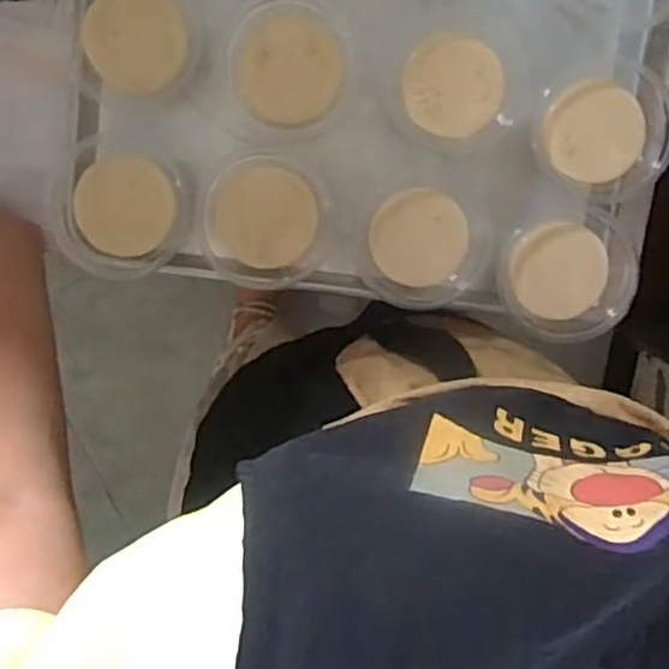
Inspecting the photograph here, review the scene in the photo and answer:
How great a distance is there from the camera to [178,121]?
547mm

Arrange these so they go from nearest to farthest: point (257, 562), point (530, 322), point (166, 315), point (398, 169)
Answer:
point (257, 562)
point (530, 322)
point (398, 169)
point (166, 315)

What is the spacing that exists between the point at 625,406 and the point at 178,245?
0.30m

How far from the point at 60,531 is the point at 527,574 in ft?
0.73

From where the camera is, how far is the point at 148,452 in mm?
1335

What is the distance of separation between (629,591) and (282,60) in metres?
0.37

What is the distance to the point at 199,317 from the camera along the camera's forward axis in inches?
51.56

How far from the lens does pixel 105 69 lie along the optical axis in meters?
0.47

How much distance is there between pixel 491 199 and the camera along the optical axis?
1.870ft

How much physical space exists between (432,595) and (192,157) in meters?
0.41

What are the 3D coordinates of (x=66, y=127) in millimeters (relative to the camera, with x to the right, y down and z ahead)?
(-195, -151, 528)

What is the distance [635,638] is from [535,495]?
0.08 m

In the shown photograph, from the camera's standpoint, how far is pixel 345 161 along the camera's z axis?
55.2 cm

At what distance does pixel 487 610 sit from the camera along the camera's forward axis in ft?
0.81

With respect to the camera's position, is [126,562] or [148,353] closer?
[126,562]

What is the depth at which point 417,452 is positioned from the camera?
335 millimetres

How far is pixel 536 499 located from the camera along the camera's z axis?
30.4 cm

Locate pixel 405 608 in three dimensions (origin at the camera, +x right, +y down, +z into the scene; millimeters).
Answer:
(23, 89, 248)

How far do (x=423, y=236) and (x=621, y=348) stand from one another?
972mm

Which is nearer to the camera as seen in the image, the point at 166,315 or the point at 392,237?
the point at 392,237

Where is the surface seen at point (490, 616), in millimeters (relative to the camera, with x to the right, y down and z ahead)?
(50, 90, 244)

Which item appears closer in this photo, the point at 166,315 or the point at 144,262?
the point at 144,262

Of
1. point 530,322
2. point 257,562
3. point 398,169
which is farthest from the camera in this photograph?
point 398,169
